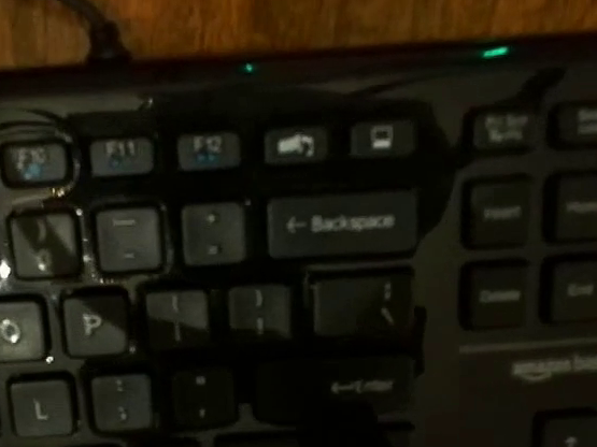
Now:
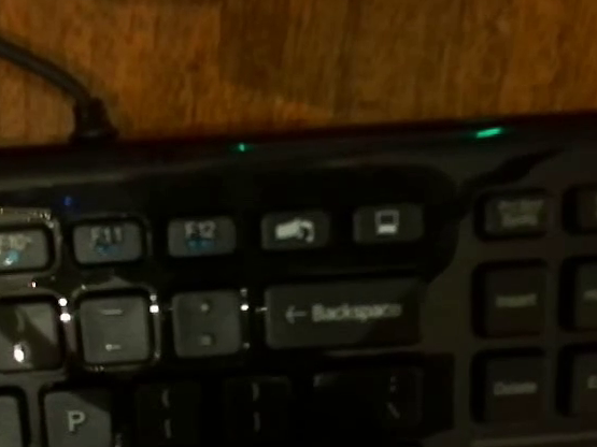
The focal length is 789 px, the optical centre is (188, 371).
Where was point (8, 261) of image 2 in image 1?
[29, 175]
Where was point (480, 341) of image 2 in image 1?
[467, 251]
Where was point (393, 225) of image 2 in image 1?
[387, 140]
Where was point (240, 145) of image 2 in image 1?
[247, 66]
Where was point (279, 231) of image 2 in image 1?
[281, 146]
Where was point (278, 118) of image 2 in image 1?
[281, 43]
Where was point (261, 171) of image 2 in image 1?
[265, 89]
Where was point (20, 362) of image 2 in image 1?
[42, 270]
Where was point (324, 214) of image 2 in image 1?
[323, 130]
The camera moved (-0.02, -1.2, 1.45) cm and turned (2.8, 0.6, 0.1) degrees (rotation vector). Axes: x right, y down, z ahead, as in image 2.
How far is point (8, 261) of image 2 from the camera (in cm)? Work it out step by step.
Same point in image 1: (29, 175)
Lens distortion: small
With the camera's turn undone = (29, 175) rotated by (-2.8, -0.6, -0.1) degrees = (22, 215)
Parallax in y = 215 - 261 = -46 px
Pixels from centre = 215 - 371 = -156 px
Depth = (focal length × move down - pixels from centre × move ahead) / parallax = (789 × (-1.2) - (-156) × 1.45) / (-46) = (-946.8 - (-226.2)) / (-46) = -720.6 / (-46) = 15.7 cm
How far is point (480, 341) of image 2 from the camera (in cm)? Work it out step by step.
Same point in image 1: (467, 251)
Lens distortion: small
With the camera's turn undone = (467, 251) rotated by (-2.8, -0.6, -0.1) degrees = (456, 290)
Parallax in y = 290 - 341 = -51 px
Pixels from centre = 290 - 371 = -81 px
Depth = (focal length × move down - pixels from centre × move ahead) / parallax = (789 × (-1.2) - (-81) × 1.45) / (-51) = (-946.8 - (-117.45)) / (-51) = -829.35 / (-51) = 16.3 cm
